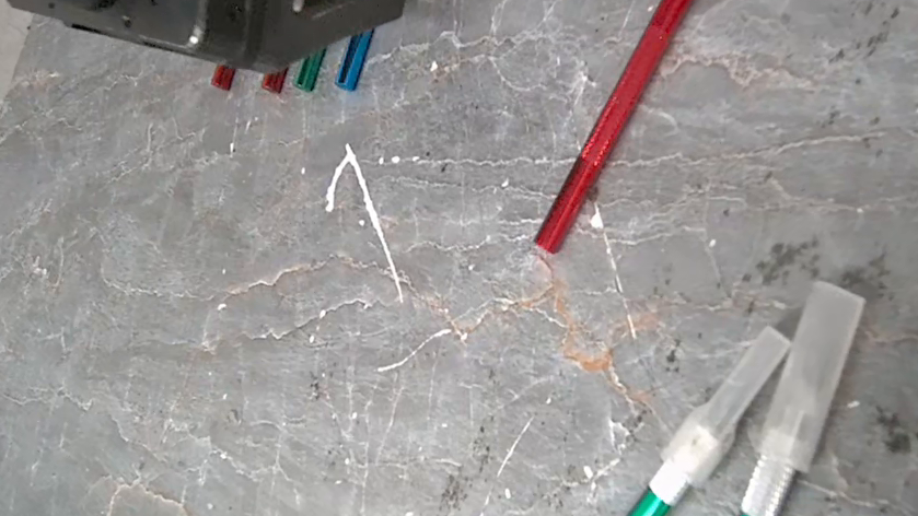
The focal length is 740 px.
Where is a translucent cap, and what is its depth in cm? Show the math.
Pixel: (831, 316)
Endpoints: (780, 466), (839, 288)
Size in the image = sqrt((839 - 780)^2 + (466 - 288)^2) = 188 px
Actual size ≈ 4.0 cm
Depth = focal length * actual size / size in the image = 740 * 4.0 / 188 = 15.7 cm
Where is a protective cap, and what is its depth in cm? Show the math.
Pixel: (699, 444)
Endpoints: (662, 500), (776, 329)
Size in the image = sqrt((776 - 662)^2 + (500 - 329)^2) = 206 px
Actual size ≈ 4.7 cm
Depth = focal length * actual size / size in the image = 740 * 4.7 / 206 = 16.9 cm
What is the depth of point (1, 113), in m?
0.477
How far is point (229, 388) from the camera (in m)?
0.295
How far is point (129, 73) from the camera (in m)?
0.393
